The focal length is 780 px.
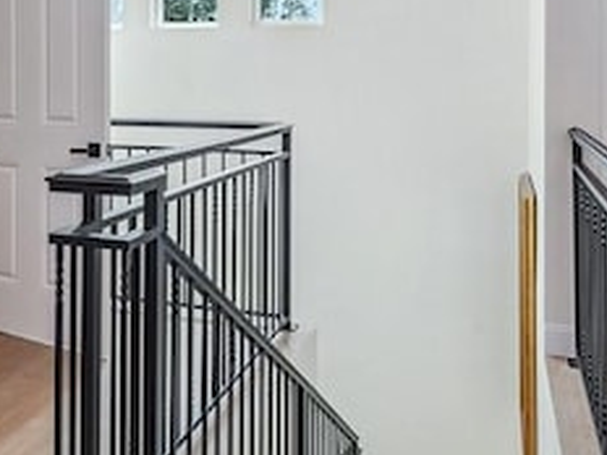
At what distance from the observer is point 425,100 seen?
5519mm

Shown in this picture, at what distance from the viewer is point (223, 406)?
118 inches

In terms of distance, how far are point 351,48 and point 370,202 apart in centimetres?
112

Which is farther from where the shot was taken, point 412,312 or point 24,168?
point 412,312

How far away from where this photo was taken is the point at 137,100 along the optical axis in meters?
5.97

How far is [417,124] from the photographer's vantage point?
18.2 feet

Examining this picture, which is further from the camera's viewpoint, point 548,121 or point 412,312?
point 412,312

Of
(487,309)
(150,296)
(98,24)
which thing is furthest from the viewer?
(487,309)

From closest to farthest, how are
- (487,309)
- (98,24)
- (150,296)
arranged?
(150,296), (98,24), (487,309)

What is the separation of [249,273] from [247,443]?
773 mm

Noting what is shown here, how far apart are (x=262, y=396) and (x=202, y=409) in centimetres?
69

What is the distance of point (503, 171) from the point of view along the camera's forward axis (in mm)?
5501

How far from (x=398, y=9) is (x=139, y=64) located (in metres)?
2.03

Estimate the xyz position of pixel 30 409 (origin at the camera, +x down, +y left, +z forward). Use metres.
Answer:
(0.65, 1.02, 2.94)

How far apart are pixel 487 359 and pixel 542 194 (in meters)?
2.42

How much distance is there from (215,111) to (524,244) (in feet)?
7.98

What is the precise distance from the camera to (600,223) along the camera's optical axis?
2525mm

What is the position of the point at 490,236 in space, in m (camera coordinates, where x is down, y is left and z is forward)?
(0.02, -1.26, 5.57)

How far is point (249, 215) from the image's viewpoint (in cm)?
360

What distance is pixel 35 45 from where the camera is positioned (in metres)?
3.42

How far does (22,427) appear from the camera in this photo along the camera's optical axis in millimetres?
2798

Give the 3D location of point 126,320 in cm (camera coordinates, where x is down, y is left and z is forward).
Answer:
(22, 44, 194)

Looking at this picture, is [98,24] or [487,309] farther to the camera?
[487,309]
